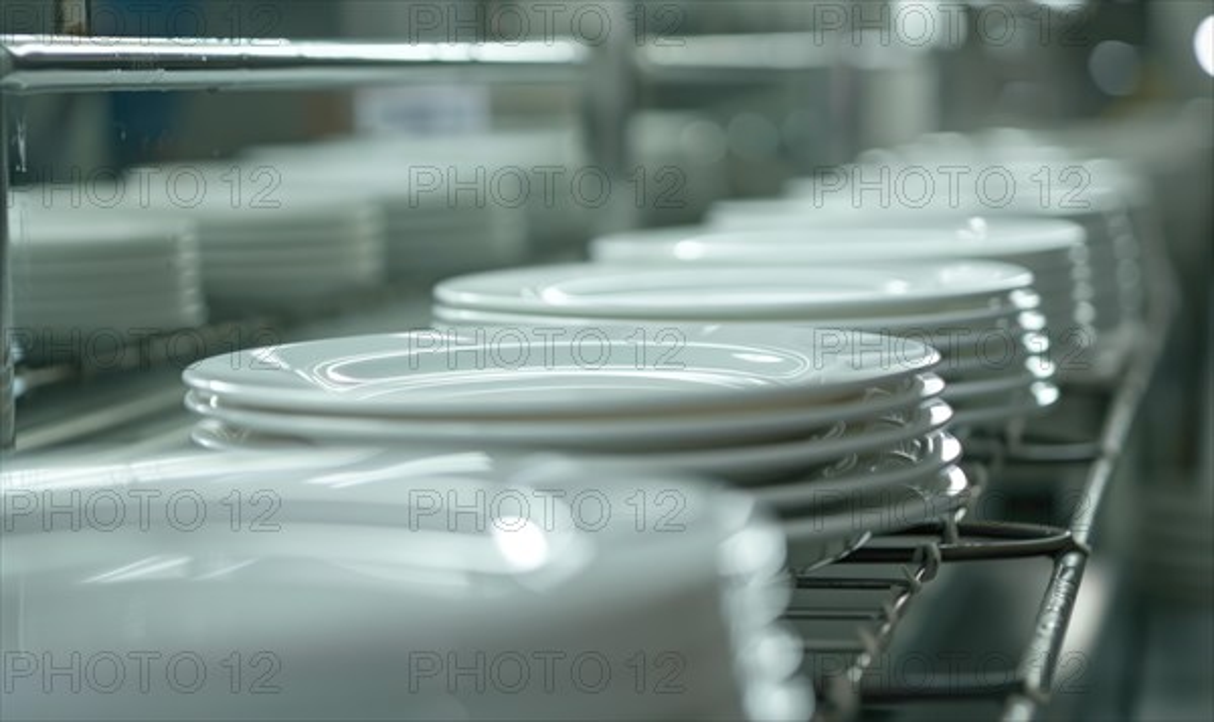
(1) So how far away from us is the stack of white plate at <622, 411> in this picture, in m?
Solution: The stack of white plate at <622, 411> sits about 0.953 metres away.
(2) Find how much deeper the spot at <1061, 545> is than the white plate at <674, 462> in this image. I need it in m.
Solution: Looks like 0.178 metres.
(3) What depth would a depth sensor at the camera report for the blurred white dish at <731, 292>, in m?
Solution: The camera is 1.418 metres from the blurred white dish at <731, 292>.
